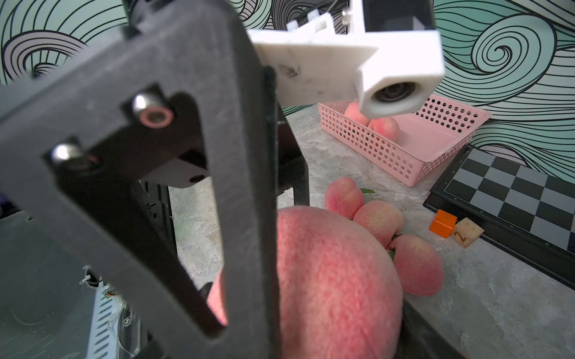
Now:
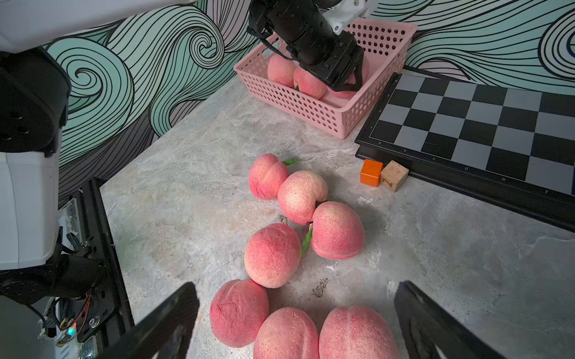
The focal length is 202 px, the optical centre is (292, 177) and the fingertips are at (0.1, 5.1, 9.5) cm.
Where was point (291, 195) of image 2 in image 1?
[375, 219]
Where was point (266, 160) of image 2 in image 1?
[348, 182]
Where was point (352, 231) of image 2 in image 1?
[438, 268]
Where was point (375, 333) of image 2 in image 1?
out of view
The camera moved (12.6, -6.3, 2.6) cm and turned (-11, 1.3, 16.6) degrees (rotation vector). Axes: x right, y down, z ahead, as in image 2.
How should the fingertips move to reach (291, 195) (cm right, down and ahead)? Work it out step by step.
Match in image 1: (375, 219)
Lens distortion: small
With the camera's turn undone = (375, 219) rotated by (11, -1.3, -16.6) degrees = (372, 156)
Disparity in x = 372 − 291 = 81 px
Pixels from centre = 372 − 292 = 80 px
Depth = (focal length × move right − pixels from centre × move ahead) / disparity = (202 × 12.6 − 80 × 2.6) / 81 = (2545.2 − 208) / 81 = 2337.2 / 81 = 28.9 cm
Right of the camera ≈ -0.2 cm
Down from the camera ≈ 2.4 cm
From the fingertips = (right, down, depth) − fingertips = (-0.2, 2.4, 28.9) − (0.1, 5.1, 9.5) = (-0.3, -2.7, 19.4) cm
Between the fingers? no
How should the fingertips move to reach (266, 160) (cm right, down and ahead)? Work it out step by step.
Match in image 1: (348, 182)
Lens distortion: small
With the camera's turn undone = (348, 182) rotated by (11, -1.3, -16.6) degrees = (338, 128)
Disparity in x = 338 − 266 = 72 px
Pixels from centre = 338 − 292 = 46 px
Depth = (focal length × move right − pixels from centre × move ahead) / disparity = (202 × 12.6 − 46 × 2.6) / 72 = (2545.2 − 119.6) / 72 = 2425.6 / 72 = 33.7 cm
Right of the camera ≈ -4.4 cm
Down from the camera ≈ -2.7 cm
From the fingertips = (right, down, depth) − fingertips = (-4.4, -2.7, 33.7) − (0.1, 5.1, 9.5) = (-4.5, -7.8, 24.2) cm
Between the fingers? no
